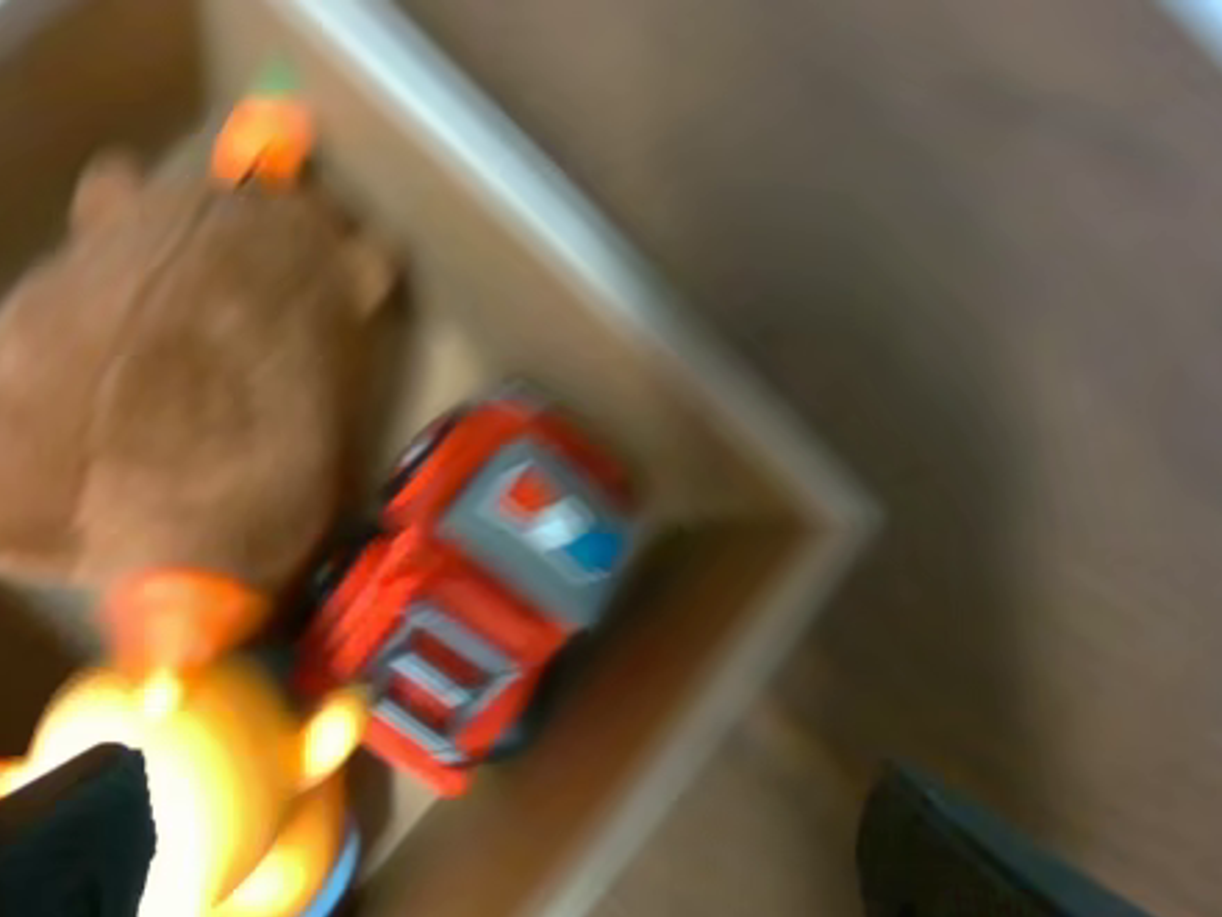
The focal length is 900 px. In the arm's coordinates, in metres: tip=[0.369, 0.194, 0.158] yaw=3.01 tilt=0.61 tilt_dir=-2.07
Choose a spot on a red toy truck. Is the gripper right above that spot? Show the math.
Red toy truck: pixel (459, 598)
Where the gripper would land: (368, 713)
Error right in the picture ≈ 0.020 m
Error up in the picture ≈ 0.027 m
Picture right, in the arm's axes = (cos(yaw), sin(yaw)) = (cos(3.01), sin(3.01)) = (-0.991, 0.131)
Picture up, in the arm's axes = (-sin(yaw), cos(yaw)) = (-0.131, -0.991)
Move = error right × picture right + error up × picture up = 0.020 × (-0.991, 0.131) + 0.027 × (-0.131, -0.991) = (-0.023, -0.024) m
New position = tip + move = (0.369, 0.194) + (-0.023, -0.024) = (0.346, 0.170) m
Length of the move = √((-0.023)² + (-0.024)²) = 0.033 m
Lined up (within 0.02 m)? 0.033 ≥ 0.02, so no
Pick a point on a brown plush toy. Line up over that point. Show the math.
Brown plush toy: pixel (156, 401)
Where the gripper would land: (368, 713)
Error right in the picture ≈ -0.046 m
Error up in the picture ≈ 0.063 m
Picture right, in the arm's axes = (cos(yaw), sin(yaw)) = (cos(3.01), sin(3.01)) = (-0.991, 0.131)
Picture up, in the arm's axes = (-sin(yaw), cos(yaw)) = (-0.131, -0.991)
Move = error right × picture right + error up × picture up = -0.046 × (-0.991, 0.131) + 0.063 × (-0.131, -0.991) = (0.037, -0.068) m
New position = tip + move = (0.369, 0.194) + (0.037, -0.068) = (0.406, 0.126) m
Length of the move = √(0.037² + (-0.068)²) = 0.077 m
Lined up already (within 0.02 m)? 0.077 ≥ 0.02, so no
